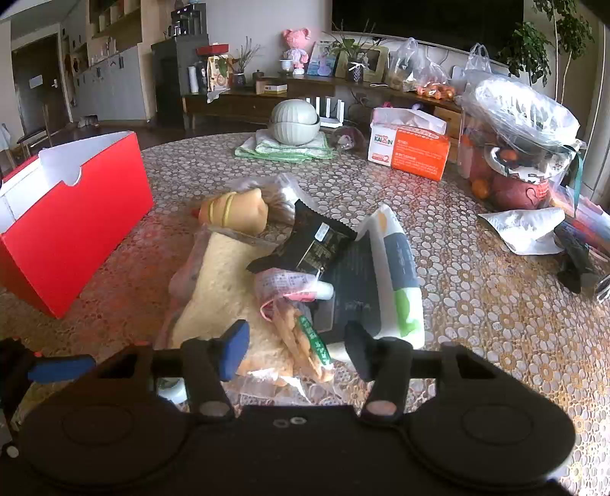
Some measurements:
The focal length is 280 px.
In this picture, how far from the camera is the surface at (x=440, y=294)? (Unit: inches) A rough figure will do. 10 inches
I'd like the distance from the camera to the surface at (x=187, y=125). (Unit: inches) A rough figure will do. 88 inches
How much distance separates the camera from the surface at (x=469, y=190)? (Unit: inches) A rough figure will do. 16 inches
